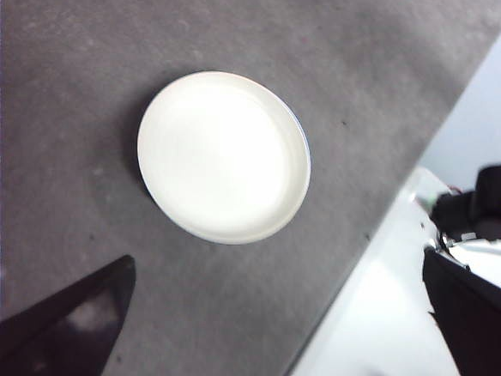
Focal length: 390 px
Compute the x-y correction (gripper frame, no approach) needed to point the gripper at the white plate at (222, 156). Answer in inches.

It's 2.8 in to the left and 3.0 in down.

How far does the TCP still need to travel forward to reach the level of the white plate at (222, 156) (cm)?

It's 33.8 cm.

